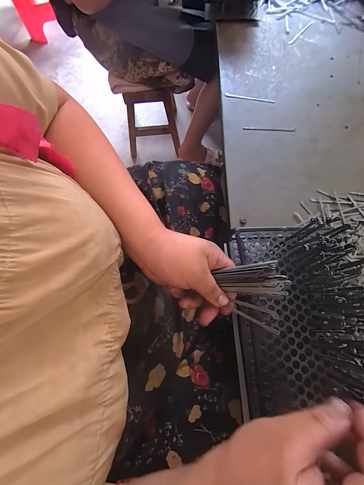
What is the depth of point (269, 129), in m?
0.431
